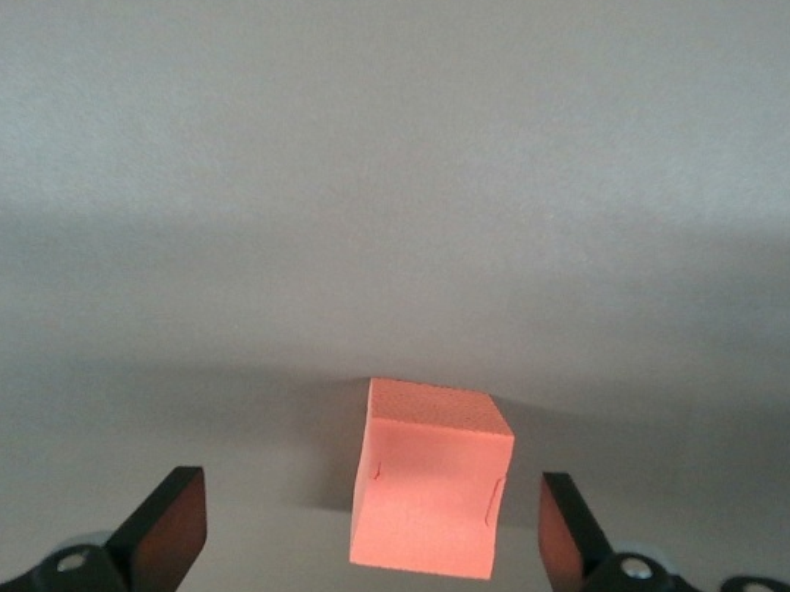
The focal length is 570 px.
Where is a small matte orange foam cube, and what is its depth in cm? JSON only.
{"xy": [430, 478], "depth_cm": 21.5}
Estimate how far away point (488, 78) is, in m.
0.263
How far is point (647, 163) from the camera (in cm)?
27.1
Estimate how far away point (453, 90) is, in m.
0.263
